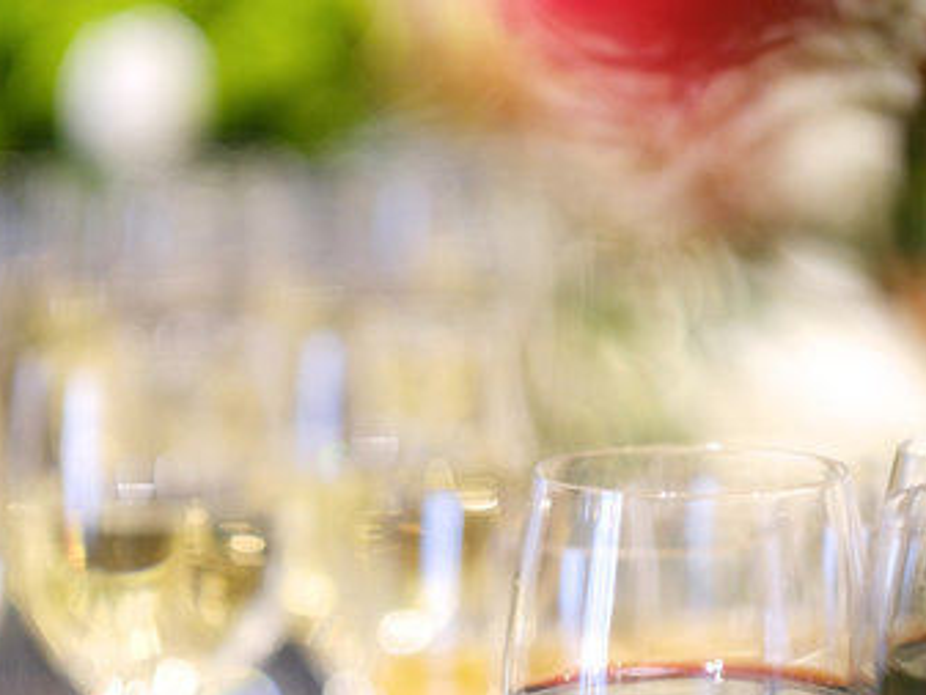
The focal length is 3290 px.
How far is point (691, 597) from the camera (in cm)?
67.0
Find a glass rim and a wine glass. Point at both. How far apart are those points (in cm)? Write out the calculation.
Glass rim: pixel (693, 454), depth: about 70.4 cm
Wine glass: pixel (394, 564), depth: about 88.7 cm
Difference in the image plane: about 6.4 cm
Depth difference = 88.7 - 70.4 = 18.3 cm
Total distance = sqrt(difference in the image plane^2 + depth difference^2) = sqrt(6.4^2 + 18.3^2) = 19.4 cm
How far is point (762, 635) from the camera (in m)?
0.667
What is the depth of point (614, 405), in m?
1.213
